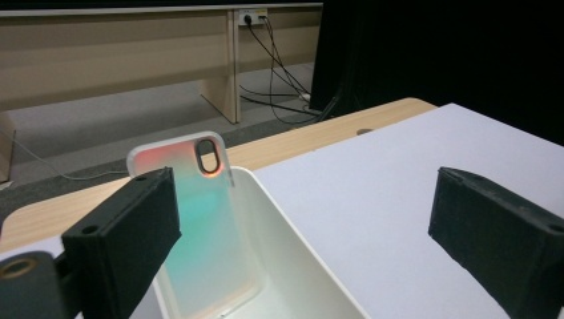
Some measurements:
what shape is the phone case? it's a rectangle with rounded corners.
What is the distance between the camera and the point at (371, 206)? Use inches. approx. 14.2 inches
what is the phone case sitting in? it's sitting in a white open container.
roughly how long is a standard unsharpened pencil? about 19 cm
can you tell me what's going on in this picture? a gripper's dark jaws are held over a wooden table partly covered by a big white sheet, with a translucent phone case standing in a white container. behind the table there's a grey floor, a light wood desk and some black cables hanging from an outlet.
